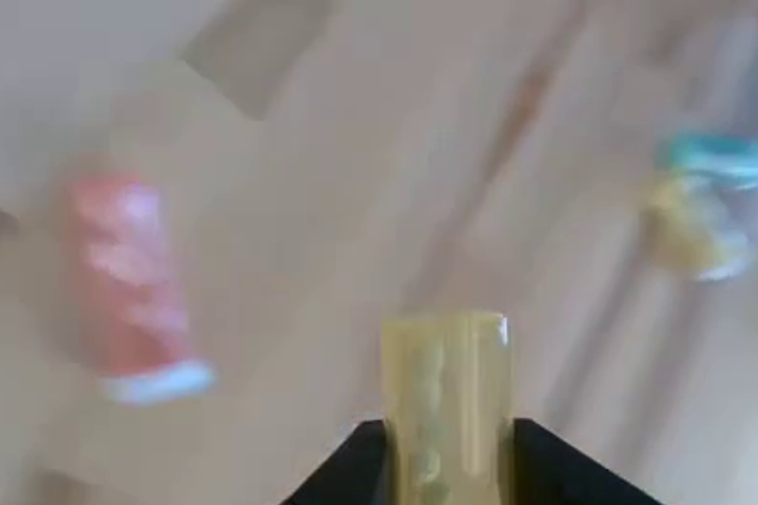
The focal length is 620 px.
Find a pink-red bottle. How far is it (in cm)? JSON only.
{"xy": [152, 367], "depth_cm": 19.6}
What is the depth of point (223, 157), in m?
0.203
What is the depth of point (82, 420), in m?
0.187
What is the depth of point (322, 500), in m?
0.075
